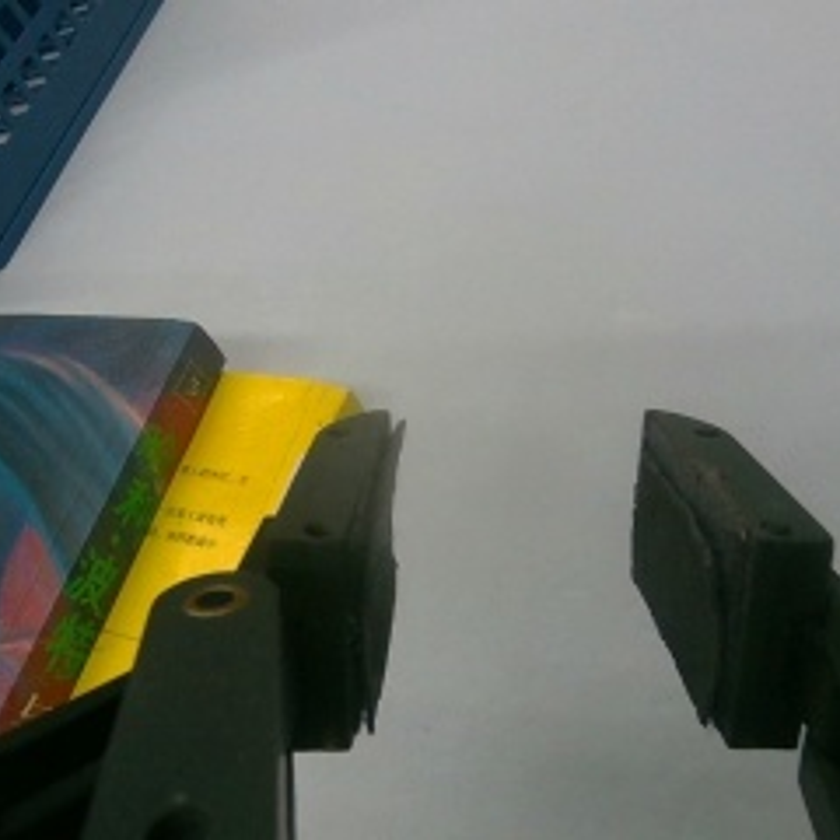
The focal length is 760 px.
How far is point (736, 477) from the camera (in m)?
0.08
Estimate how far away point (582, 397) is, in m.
0.18
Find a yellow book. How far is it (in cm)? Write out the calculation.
Pixel: (271, 411)
Edges: (95, 644), (300, 378)
Size in pixels = sqrt((300 - 95)**2 + (644 - 378)**2) = 336 px
Physical size ~ 7.6 cm
Distance from the camera = focal length * physical size / size in pixels = 760 * 7.6 / 336 = 17.2 cm
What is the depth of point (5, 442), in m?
0.18
